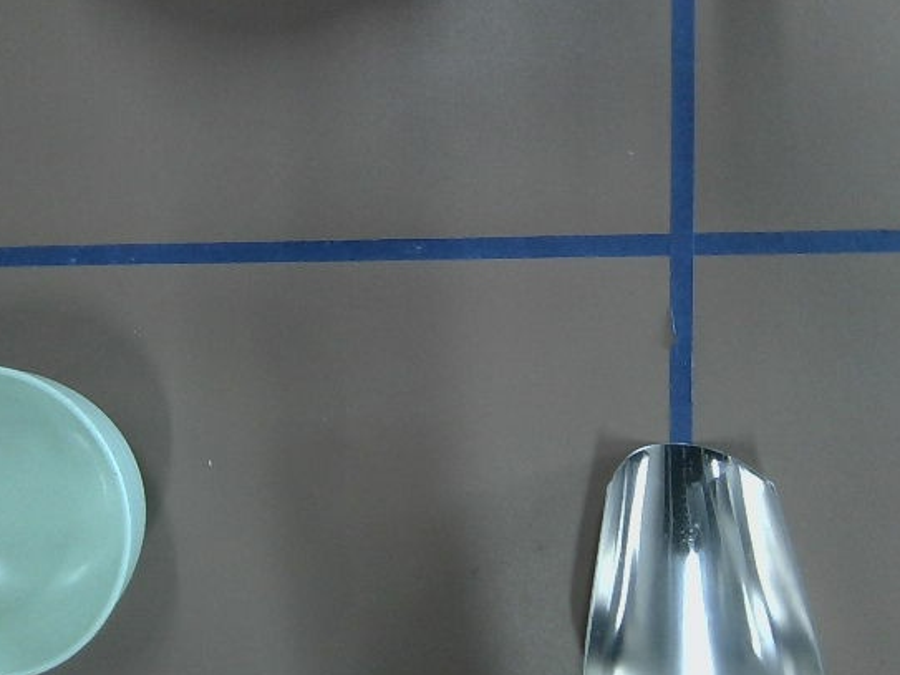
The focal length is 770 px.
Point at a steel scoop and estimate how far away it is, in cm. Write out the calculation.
Location: (703, 606)
Edges: (592, 589), (804, 589)
Apparent size = 804 − 592 = 212 px
Actual size ≈ 9.0 cm
Distance = focal length × actual size / apparent size = 770 × 9.0 / 212 = 32.7 cm
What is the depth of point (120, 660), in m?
0.379
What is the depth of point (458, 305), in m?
0.356
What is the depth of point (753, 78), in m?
0.339
